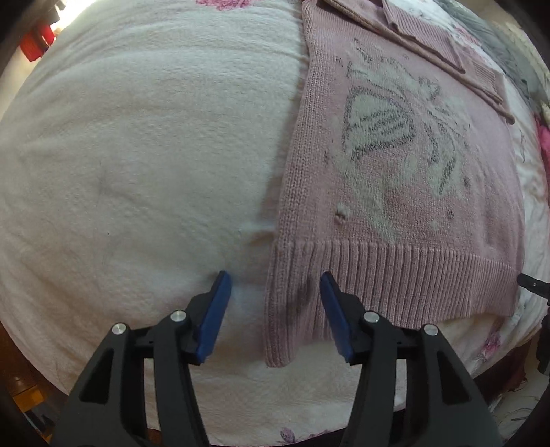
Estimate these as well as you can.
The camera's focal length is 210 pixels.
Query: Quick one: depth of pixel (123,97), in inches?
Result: 4.0 in
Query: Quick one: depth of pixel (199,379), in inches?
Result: 4.2 in
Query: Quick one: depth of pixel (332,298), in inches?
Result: 3.6 in
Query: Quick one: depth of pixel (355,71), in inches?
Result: 5.5 in
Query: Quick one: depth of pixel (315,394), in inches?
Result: 4.7 in
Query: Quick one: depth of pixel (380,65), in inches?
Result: 5.7 in
